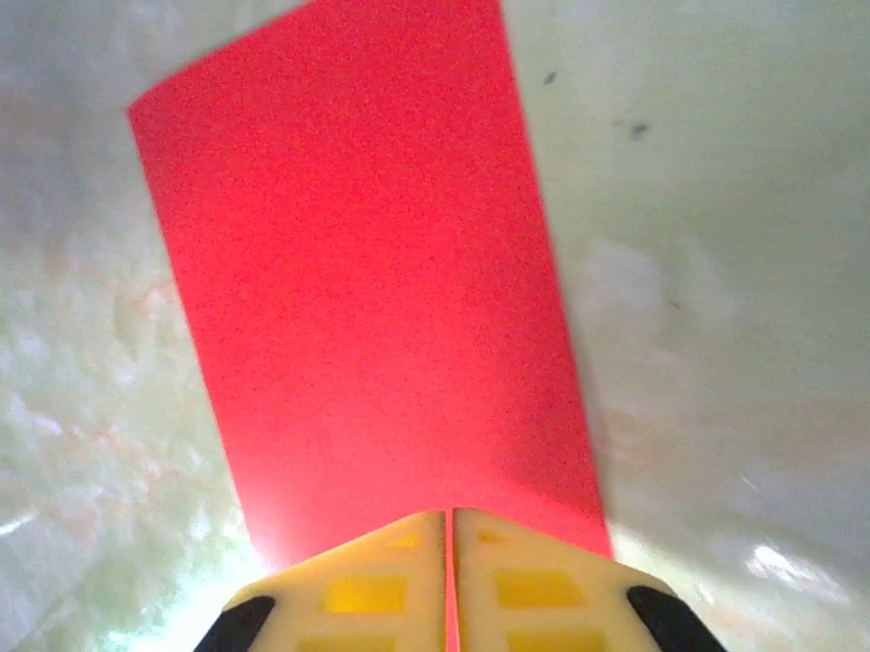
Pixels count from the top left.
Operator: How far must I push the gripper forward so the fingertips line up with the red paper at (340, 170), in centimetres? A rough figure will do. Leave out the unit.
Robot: 4
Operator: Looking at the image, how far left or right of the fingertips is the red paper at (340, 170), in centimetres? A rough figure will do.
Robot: left by 2
